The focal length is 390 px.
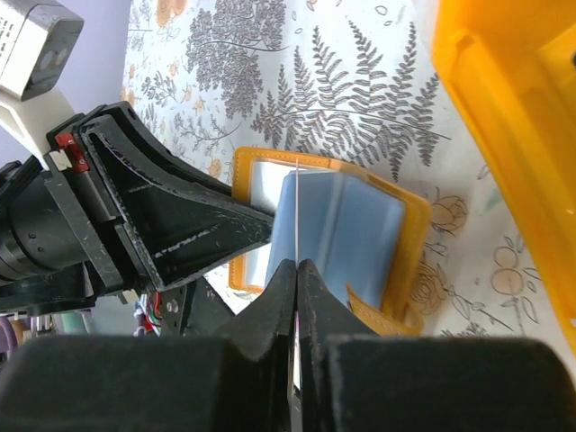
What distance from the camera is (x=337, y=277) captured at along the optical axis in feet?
0.606

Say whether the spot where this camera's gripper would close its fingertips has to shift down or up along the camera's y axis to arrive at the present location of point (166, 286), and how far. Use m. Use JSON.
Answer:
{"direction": "down", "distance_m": 0.020}

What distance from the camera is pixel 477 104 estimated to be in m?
0.127

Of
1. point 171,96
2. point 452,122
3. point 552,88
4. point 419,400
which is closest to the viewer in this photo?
point 419,400

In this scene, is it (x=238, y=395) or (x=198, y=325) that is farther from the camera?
(x=198, y=325)

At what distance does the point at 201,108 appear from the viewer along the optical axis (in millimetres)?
364

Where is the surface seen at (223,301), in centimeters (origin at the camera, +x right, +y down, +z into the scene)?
(-5.6, 7.5, 34.1)

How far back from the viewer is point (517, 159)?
0.379ft

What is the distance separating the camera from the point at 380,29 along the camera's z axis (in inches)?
8.05

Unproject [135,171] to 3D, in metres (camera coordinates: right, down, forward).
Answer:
(-0.076, -0.022, 0.195)

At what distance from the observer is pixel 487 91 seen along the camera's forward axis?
11.9 cm

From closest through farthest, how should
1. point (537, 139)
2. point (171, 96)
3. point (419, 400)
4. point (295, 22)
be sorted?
point (419, 400)
point (537, 139)
point (295, 22)
point (171, 96)

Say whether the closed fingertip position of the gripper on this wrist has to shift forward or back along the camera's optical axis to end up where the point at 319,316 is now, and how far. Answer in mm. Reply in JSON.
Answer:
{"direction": "back", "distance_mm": 61}

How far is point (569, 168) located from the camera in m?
0.108

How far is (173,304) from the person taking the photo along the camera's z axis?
398 mm

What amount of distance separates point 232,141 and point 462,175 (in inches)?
7.83

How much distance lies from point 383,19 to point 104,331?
0.635 meters

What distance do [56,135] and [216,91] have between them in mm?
176

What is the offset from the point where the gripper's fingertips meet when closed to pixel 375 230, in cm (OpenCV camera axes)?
(3.5, -1.3, 2.3)

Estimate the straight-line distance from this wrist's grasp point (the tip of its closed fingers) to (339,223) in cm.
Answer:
4.1

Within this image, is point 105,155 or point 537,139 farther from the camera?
point 105,155

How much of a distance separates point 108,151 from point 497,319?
194 mm

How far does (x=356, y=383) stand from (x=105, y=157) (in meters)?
0.192

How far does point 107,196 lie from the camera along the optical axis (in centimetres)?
19.9

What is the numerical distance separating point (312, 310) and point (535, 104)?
9.4cm

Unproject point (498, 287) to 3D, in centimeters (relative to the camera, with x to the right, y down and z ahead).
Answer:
(8.9, 3.0, 16.1)

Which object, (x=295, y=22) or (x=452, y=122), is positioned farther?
(x=295, y=22)
